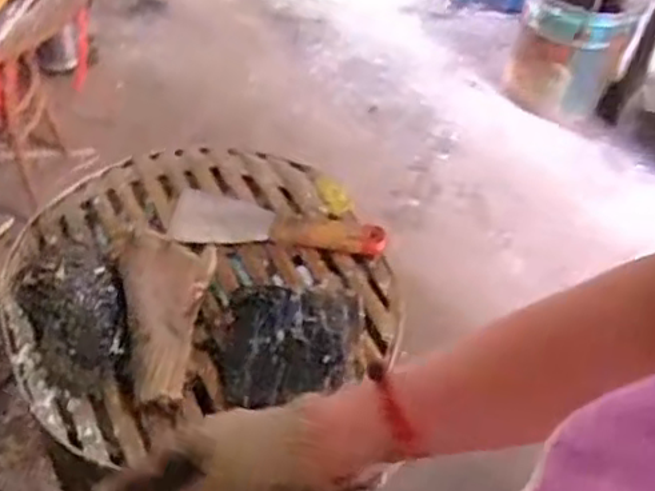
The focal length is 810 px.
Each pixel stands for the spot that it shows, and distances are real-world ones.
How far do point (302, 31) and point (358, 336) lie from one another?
163.0cm

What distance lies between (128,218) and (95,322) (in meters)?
0.170

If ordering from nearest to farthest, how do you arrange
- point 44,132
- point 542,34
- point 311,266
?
1. point 311,266
2. point 44,132
3. point 542,34

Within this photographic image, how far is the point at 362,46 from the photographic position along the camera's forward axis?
2.206m

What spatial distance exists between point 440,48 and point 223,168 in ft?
4.859

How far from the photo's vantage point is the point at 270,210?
0.844 meters

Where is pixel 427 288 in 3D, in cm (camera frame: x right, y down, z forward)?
(21.6, 9.8, 178.6)

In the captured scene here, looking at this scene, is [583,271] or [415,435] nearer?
[415,435]

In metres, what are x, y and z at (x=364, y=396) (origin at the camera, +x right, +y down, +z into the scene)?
(0.021, 0.087, 0.461)

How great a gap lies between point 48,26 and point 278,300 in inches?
34.99

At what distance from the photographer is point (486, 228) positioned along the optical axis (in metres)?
1.861

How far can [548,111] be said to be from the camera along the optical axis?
2.185 metres

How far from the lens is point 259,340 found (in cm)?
70.6

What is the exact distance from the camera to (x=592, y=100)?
2207 millimetres

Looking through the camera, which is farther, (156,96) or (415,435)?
(156,96)

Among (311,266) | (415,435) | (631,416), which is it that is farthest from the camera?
(311,266)

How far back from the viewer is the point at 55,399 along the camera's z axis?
0.669 m

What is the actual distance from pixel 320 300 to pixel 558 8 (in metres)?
1.577

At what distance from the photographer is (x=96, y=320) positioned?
0.695 m

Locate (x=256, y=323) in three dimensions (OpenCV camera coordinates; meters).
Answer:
(-0.064, 0.070, 0.715)

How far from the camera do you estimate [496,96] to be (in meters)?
2.192

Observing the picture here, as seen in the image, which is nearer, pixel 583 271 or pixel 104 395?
pixel 104 395

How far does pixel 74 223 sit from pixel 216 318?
18.7 centimetres
